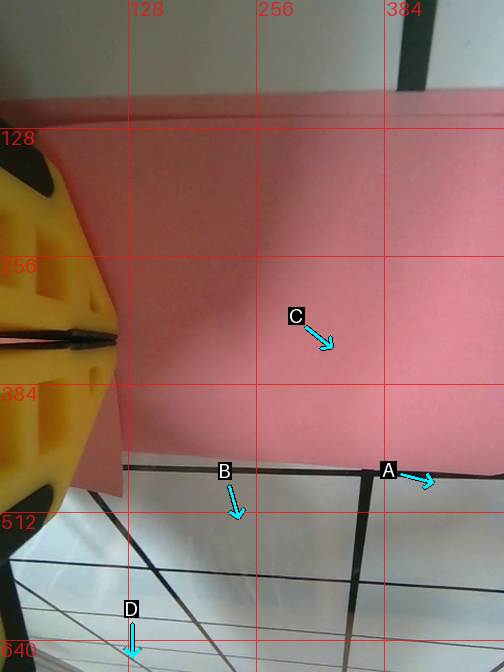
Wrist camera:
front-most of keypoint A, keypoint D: keypoint A
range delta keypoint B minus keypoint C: 6.5 cm
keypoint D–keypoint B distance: 34.4 cm
